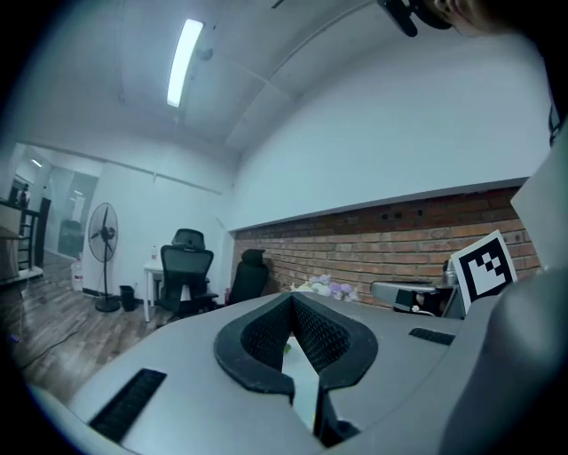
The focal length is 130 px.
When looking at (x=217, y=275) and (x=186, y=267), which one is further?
(x=217, y=275)

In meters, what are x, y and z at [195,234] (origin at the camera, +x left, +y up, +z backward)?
(0.966, -0.082, -1.231)

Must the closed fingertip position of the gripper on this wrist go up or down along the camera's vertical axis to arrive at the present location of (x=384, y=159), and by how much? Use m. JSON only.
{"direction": "up", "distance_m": 0.407}

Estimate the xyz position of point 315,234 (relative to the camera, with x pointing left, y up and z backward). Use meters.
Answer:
(-0.206, -0.061, -1.030)

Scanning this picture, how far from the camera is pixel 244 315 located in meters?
0.074

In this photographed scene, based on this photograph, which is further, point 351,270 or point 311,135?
point 311,135

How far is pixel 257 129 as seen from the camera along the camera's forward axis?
6.661 feet

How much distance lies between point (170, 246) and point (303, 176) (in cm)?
132.3

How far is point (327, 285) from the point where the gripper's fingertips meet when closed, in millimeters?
441

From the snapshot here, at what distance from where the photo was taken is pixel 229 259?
2325 millimetres

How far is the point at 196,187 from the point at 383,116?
8.965 ft

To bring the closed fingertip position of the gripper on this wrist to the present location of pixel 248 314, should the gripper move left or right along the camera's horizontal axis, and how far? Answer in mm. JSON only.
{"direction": "left", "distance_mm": 33}

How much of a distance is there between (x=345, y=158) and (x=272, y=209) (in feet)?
2.558

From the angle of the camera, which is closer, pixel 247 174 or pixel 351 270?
pixel 351 270

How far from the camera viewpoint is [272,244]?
143.3 cm

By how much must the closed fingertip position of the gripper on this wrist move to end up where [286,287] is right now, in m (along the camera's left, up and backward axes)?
(0.033, -0.498, -1.038)

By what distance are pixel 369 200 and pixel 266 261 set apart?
1.179 meters

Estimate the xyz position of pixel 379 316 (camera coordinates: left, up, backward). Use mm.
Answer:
(-56, -57, -65)

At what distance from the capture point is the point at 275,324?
8.3cm

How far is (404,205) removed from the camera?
594 mm

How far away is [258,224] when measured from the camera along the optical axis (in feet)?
4.809

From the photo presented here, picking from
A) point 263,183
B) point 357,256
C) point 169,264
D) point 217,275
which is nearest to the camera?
point 357,256

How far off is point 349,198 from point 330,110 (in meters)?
0.887

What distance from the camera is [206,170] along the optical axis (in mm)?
2244

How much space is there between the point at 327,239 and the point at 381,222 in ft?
1.245

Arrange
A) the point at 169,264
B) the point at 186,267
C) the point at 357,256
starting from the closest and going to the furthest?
the point at 357,256 → the point at 169,264 → the point at 186,267

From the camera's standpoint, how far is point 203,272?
4.070 ft
